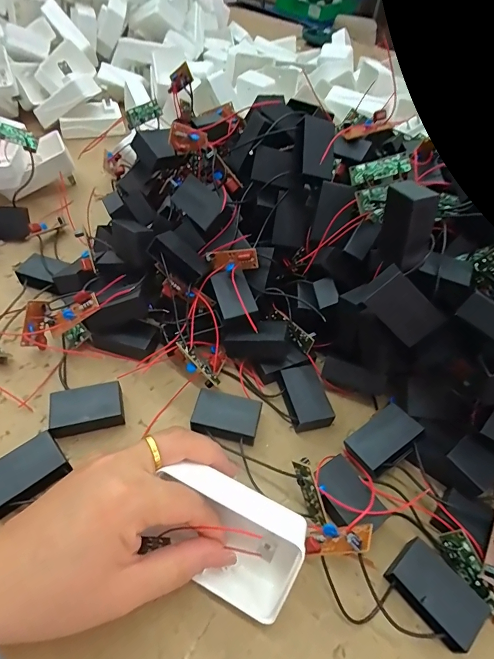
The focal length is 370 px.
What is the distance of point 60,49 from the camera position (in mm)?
563

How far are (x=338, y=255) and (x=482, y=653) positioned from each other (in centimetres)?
25.8

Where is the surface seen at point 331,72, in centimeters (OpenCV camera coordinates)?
(12.8, -38.8, 56.0)

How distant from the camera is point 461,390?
0.268m

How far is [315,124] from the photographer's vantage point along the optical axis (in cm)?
30.0

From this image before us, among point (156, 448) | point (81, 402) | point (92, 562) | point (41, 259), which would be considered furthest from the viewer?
point (41, 259)

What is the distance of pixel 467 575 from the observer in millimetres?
221

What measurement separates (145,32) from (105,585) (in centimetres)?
77.8

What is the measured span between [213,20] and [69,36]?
29.5 centimetres

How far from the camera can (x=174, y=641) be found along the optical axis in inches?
7.82

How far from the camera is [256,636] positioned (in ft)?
0.666

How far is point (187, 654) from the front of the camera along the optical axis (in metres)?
0.196

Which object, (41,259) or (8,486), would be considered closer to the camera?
(8,486)

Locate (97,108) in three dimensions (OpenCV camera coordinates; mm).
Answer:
(-224, -330, 554)

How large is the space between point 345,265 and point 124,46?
1.892 ft

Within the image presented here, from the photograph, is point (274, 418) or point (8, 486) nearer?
point (8, 486)

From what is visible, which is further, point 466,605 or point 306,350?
point 306,350

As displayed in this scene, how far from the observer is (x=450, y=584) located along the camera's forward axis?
0.211 m

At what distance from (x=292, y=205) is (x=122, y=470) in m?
0.254

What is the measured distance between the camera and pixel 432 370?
27.2cm

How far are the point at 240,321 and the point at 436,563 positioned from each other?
0.670ft

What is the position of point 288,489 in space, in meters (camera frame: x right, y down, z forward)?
(0.029, 0.110, 0.255)

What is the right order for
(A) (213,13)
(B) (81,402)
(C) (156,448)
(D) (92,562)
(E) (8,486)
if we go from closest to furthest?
1. (D) (92,562)
2. (C) (156,448)
3. (E) (8,486)
4. (B) (81,402)
5. (A) (213,13)
